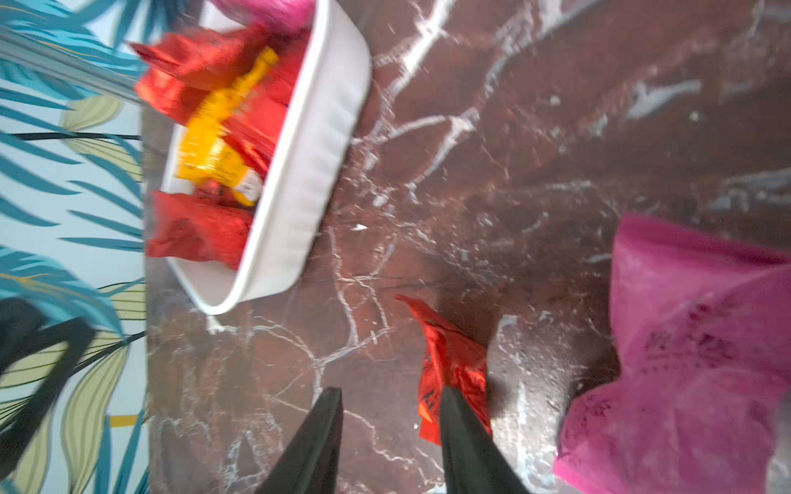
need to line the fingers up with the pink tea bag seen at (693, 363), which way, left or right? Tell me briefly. Right, judging by the image.
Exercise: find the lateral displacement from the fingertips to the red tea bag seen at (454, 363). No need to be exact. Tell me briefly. Just about 3 cm to the right.
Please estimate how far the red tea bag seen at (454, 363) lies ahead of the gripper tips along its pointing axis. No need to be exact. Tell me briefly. Close to 4 cm.
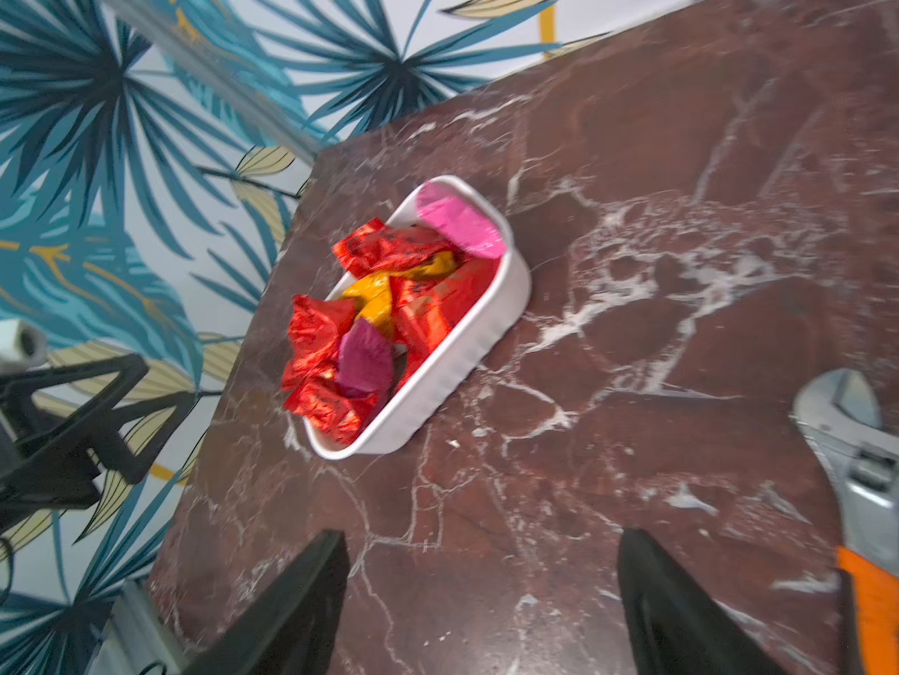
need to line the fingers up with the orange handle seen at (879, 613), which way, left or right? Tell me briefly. Right, judging by the image.
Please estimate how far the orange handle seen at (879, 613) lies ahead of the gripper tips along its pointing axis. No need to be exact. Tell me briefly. Close to 4 cm.
